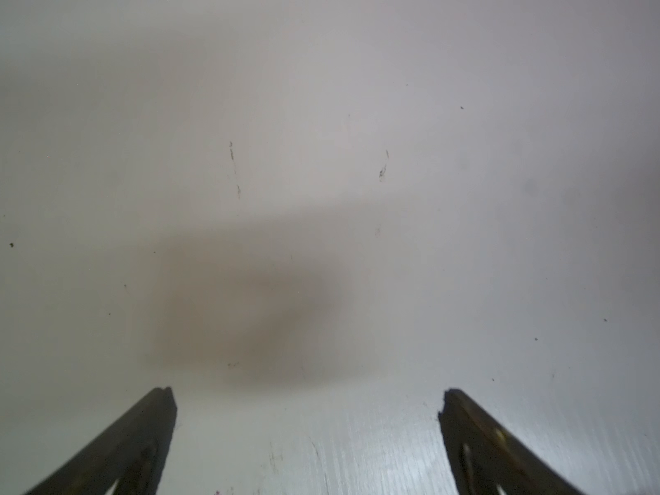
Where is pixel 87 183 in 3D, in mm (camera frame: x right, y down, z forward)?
(-151, -37, 159)

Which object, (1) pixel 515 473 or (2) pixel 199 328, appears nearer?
(1) pixel 515 473

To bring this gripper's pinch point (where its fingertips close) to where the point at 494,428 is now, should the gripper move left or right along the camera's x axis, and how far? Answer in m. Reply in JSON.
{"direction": "right", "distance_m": 0.051}

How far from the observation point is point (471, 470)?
8.4 cm

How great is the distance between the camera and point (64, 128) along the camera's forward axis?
6.44 inches

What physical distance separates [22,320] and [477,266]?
267 millimetres

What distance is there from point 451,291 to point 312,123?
0.13 meters

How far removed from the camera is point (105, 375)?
0.14 m

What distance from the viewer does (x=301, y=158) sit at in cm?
17.6

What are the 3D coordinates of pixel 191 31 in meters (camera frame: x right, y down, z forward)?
(-0.097, -0.142, 0.184)

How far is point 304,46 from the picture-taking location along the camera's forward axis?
0.19 m

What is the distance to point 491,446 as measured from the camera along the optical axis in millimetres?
73

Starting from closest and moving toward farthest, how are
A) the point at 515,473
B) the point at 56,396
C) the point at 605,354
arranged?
the point at 515,473 → the point at 56,396 → the point at 605,354

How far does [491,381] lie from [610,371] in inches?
2.73

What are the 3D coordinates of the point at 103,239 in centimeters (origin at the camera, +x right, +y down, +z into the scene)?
(-13.6, -0.5, 15.5)

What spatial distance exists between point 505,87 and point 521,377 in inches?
6.87

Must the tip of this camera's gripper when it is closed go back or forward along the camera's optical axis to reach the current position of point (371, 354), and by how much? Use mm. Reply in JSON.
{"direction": "forward", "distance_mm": 64}

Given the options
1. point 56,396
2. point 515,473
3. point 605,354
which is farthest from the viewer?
point 605,354

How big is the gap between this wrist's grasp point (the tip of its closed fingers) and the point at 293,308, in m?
0.07

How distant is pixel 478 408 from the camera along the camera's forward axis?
8.5cm

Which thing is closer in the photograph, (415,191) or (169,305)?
(169,305)

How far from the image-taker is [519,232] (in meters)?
0.18

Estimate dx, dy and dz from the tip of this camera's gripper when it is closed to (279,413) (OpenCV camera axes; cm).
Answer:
(-2.0, 3.4, 5.4)

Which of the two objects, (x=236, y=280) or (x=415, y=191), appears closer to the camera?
(x=236, y=280)

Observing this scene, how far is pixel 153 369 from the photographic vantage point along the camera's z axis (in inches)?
5.74

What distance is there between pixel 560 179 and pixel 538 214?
1.12 inches

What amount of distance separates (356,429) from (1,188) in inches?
9.89
